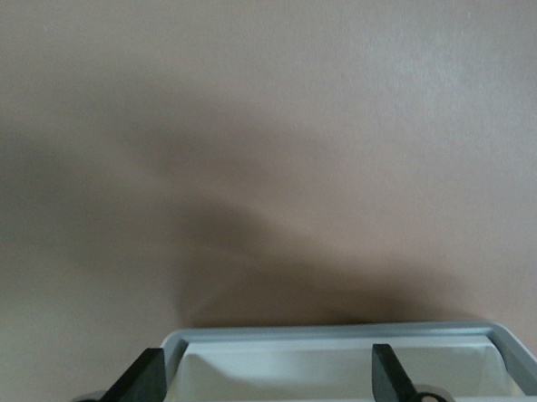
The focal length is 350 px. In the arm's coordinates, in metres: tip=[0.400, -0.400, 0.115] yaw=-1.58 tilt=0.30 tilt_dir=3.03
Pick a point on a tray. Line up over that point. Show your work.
Tray: pixel (336, 371)
Spot straight below the gripper: (284, 242)
Offset right in the picture: about 0.041 m
Offset up in the picture: about -0.103 m
Picture right, in the arm's axes = (cos(yaw), sin(yaw)) = (cos(-1.58), sin(-1.58)) = (-0.009, -1.000)
Picture up, in the arm's axes = (-sin(yaw), cos(yaw)) = (1.000, -0.009)
Move = offset right * picture right + offset up * picture up = 0.041 * (-0.009, -1.000) + (-0.103) * (1.000, -0.009) = (-0.103, -0.040) m
Goal = tip + move = (0.400, -0.400) + (-0.103, -0.040) = (0.297, -0.440) m
Distance to move = sqrt((-0.103)^2 + (-0.040)^2) = 0.110 m
Lined up already (within 0.02 m)? 0.110 >= 0.02, so no
